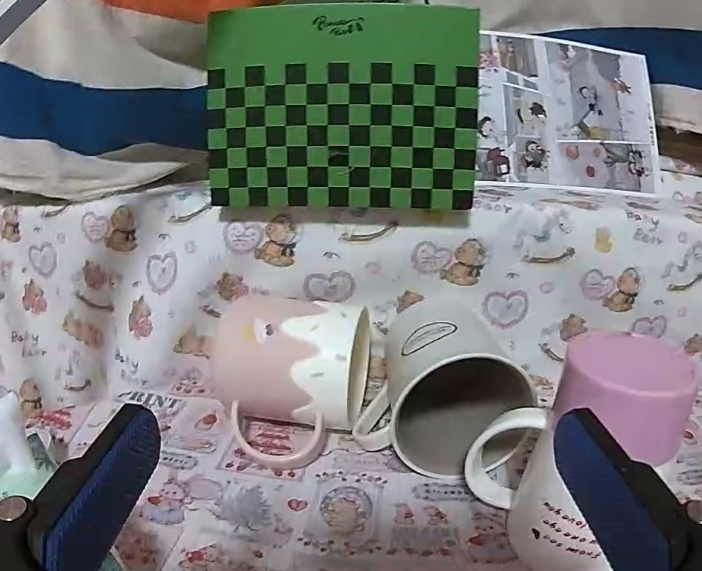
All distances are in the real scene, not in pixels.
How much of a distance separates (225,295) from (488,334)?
184mm

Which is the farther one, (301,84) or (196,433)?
(196,433)

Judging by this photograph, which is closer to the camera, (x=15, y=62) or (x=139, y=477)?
(x=139, y=477)

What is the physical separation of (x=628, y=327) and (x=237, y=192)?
1.024 ft

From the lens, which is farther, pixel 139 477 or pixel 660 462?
pixel 660 462

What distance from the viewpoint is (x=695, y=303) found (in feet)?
1.028

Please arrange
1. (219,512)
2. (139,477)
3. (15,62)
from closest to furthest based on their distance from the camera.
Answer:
(139,477), (219,512), (15,62)

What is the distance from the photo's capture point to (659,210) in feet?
1.046

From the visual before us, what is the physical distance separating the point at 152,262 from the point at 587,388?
0.993ft

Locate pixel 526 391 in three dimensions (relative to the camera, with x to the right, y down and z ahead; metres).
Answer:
(0.096, 0.059, 0.241)

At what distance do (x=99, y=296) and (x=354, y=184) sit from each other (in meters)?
0.231

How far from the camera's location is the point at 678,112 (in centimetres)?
36.3

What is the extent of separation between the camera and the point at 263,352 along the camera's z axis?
0.884ft

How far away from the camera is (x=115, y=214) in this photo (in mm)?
325

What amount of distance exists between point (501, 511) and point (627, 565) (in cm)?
17.8

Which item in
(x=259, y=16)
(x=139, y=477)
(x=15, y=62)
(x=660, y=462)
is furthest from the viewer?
(x=15, y=62)

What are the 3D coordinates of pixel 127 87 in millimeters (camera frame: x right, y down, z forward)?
(-176, -155, 314)

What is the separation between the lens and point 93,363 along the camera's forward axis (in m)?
0.368

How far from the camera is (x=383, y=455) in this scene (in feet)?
0.901

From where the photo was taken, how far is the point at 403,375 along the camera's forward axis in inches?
9.96

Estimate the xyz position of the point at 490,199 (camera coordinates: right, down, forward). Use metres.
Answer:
(0.098, -0.060, 0.314)

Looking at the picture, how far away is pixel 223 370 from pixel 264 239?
0.313 ft

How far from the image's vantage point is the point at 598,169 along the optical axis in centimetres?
38.4
